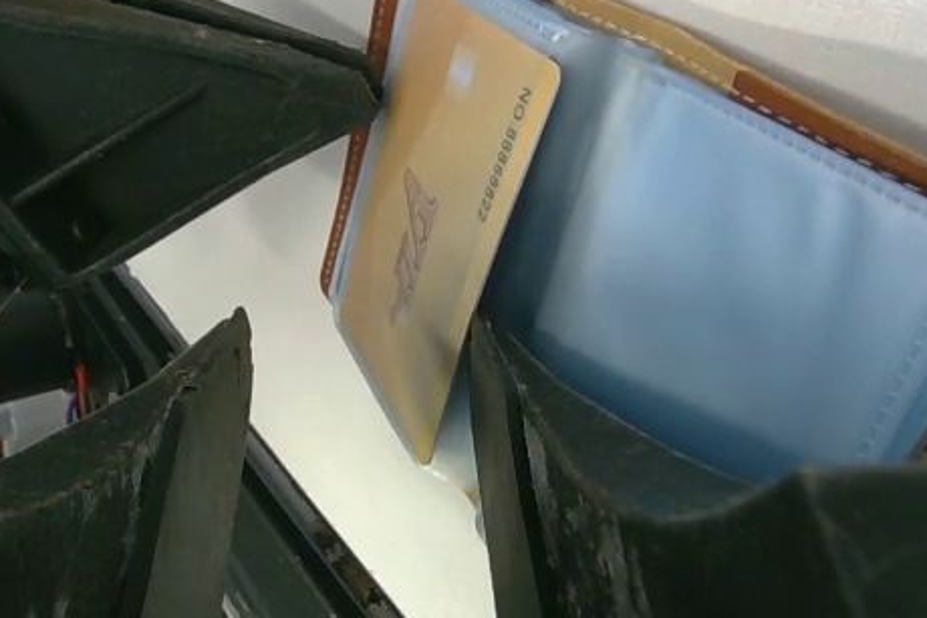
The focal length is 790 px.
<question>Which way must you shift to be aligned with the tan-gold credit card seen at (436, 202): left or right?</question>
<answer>Easy: right.</answer>
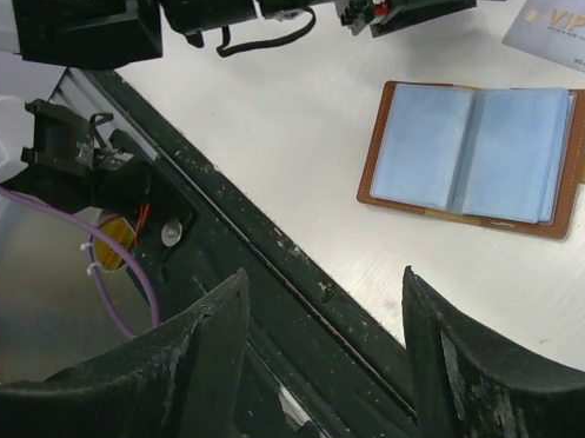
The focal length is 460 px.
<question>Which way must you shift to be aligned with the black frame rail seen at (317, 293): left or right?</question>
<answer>Easy: left.</answer>
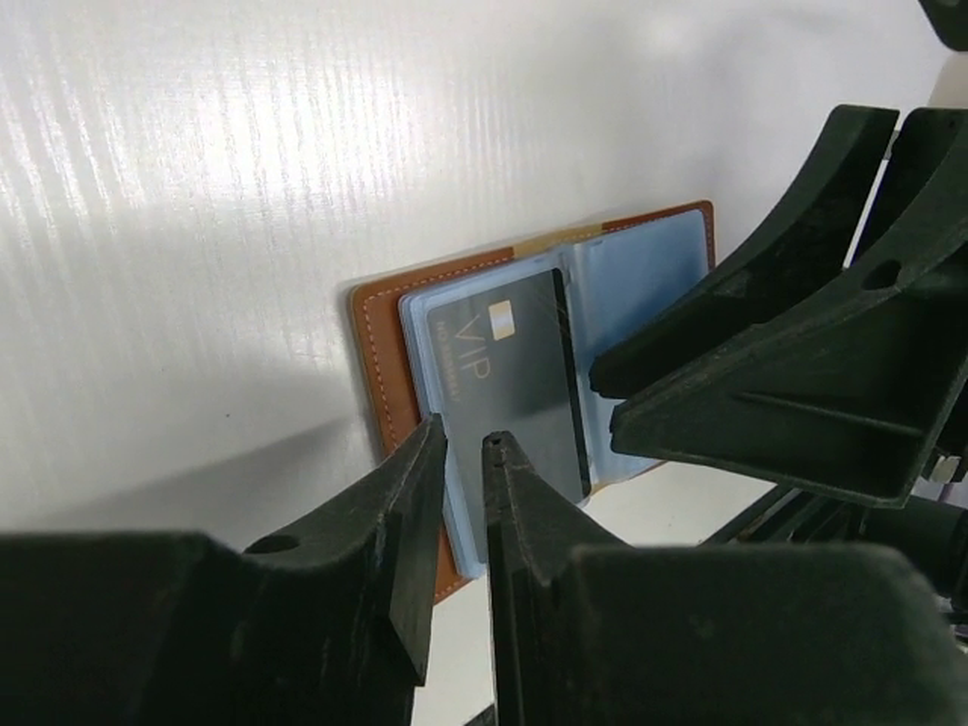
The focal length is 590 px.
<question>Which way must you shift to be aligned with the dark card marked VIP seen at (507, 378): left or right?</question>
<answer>Easy: right.</answer>
